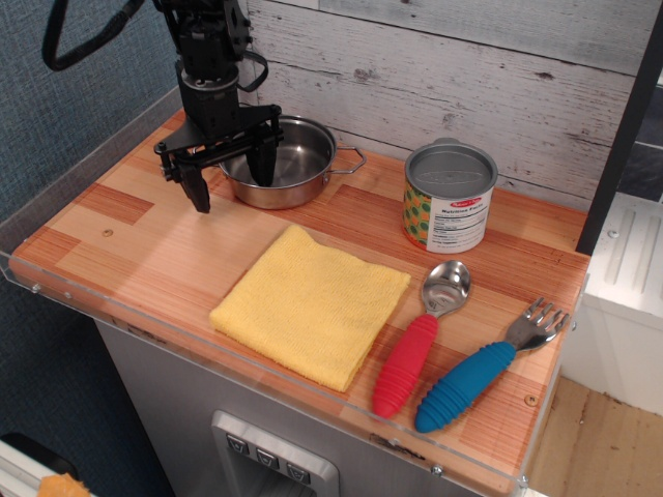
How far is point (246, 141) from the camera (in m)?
0.494
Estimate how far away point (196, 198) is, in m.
0.488
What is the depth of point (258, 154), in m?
0.503
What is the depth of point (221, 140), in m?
0.469
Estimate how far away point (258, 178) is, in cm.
52.6
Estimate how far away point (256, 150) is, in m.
0.503
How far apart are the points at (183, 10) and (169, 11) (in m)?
0.015
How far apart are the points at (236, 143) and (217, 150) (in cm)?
1.7
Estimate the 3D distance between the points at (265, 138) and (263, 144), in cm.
0.5
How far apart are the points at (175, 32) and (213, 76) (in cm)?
3.7
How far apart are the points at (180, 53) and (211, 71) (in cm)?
2.7
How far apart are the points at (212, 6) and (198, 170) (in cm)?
12.9
